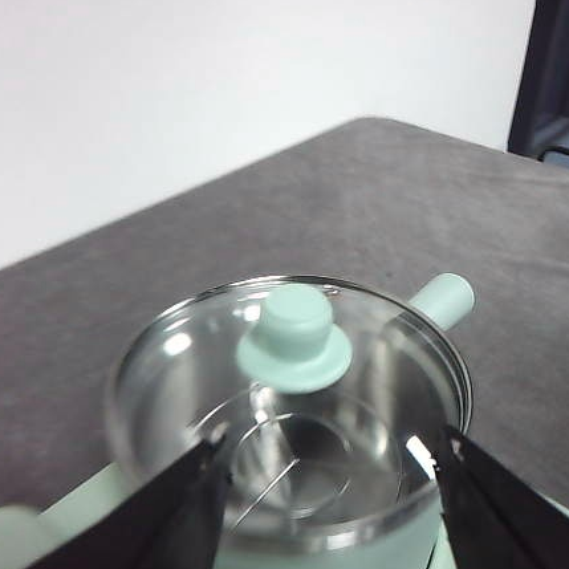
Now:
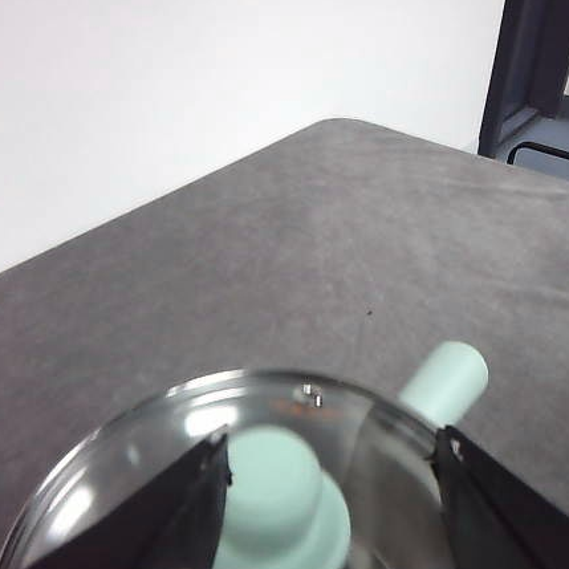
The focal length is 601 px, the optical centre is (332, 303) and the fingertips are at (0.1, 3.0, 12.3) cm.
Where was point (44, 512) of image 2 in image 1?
[158, 339]
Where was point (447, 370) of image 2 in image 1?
[440, 293]
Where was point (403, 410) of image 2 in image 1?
[400, 307]
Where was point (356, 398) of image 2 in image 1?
[366, 296]
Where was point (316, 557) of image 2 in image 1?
[323, 365]
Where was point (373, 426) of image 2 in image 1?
[377, 319]
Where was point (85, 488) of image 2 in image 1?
[185, 334]
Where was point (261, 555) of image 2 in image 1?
[285, 358]
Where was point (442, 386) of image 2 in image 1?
[435, 303]
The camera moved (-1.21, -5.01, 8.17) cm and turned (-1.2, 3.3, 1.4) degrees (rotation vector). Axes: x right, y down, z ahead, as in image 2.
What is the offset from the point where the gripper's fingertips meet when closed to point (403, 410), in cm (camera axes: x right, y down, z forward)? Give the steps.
Match in image 1: (400, 307)
Lens distortion: small
Without the rotation = (400, 307) rotated by (1.2, -3.3, -1.4) degrees = (365, 293)
Shift in y = 293 - 410 = -117 px
Pixels from centre = 293 - 303 = -10 px
Depth = (focal length * move down - pixels from centre * move ahead) / shift = (601 * (-5.01) - (-10) * 8.17) / (-117) = (-3011.01 - (-81.7)) / (-117) = -2929.31 / (-117) = 25.0 cm
Right of the camera = (x - centre x) * depth / focal length = (403 - 332) * 25.0 / 601 = 3.0 cm
Down from the camera = (y - centre y) * depth / focal length = (410 - 303) * 25.0 / 601 = 4.5 cm
From the fingertips = (right, down, depth) - fingertips = (3.0, 4.5, 25.0) - (0.1, 3.0, 12.3) = (2.9, 1.5, 12.7) cm
Would closing now pinch that exact spot? no
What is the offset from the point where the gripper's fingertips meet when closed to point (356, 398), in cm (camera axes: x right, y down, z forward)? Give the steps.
Match in image 1: (366, 296)
Lens distortion: small
Without the rotation = (366, 296) rotated by (1.2, -3.3, -1.4) degrees = (331, 283)
Shift in y = 283 - 398 = -115 px
Pixels from centre = 283 - 303 = -20 px
Depth = (focal length * move down - pixels from centre * move ahead) / shift = (601 * (-5.01) - (-20) * 8.17) / (-115) = (-3011.01 - (-163.4)) / (-115) = -2847.61 / (-115) = 24.8 cm
Right of the camera = (x - centre x) * depth / focal length = (356 - 332) * 24.8 / 601 = 1.0 cm
Down from the camera = (y - centre y) * depth / focal length = (398 - 303) * 24.8 / 601 = 3.9 cm
From the fingertips = (right, down, depth) - fingertips = (1.0, 3.9, 24.8) - (0.1, 3.0, 12.3) = (0.9, 0.9, 12.5) cm
Would closing now pinch that exact spot? no
